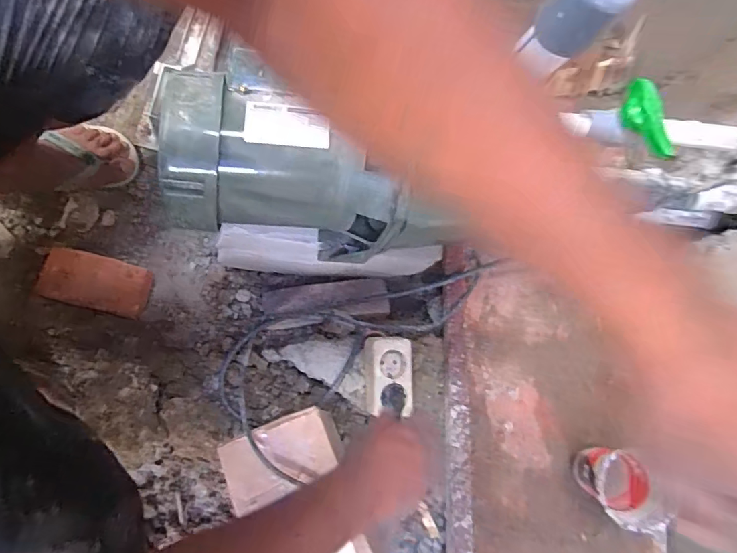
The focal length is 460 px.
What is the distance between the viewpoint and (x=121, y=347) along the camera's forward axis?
0.704 metres

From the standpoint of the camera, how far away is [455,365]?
27.02 inches

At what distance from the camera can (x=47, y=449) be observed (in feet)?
1.296

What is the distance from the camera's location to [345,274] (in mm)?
752

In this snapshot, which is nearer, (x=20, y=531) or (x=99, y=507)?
(x=20, y=531)

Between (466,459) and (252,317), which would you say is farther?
(252,317)

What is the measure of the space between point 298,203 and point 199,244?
33.0cm

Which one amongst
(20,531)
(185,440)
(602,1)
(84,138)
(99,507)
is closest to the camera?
(602,1)

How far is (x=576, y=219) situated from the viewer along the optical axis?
19.0cm

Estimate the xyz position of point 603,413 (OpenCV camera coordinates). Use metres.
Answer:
(0.334, 0.195, 0.708)

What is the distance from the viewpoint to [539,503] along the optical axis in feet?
2.240

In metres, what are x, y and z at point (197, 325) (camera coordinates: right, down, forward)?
(-0.275, 0.078, 0.721)

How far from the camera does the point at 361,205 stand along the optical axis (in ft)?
1.498

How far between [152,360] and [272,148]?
0.448 m

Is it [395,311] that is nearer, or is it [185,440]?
[185,440]

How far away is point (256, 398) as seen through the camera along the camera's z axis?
0.715 meters

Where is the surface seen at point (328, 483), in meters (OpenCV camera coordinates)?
(-0.038, 0.190, 0.433)

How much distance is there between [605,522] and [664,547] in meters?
0.079

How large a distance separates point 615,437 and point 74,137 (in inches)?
36.76

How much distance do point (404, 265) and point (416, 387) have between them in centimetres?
18.0

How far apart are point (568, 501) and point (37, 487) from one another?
65.0cm

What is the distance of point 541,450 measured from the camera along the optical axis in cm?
69.6

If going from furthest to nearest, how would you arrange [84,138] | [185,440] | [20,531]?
1. [84,138]
2. [185,440]
3. [20,531]
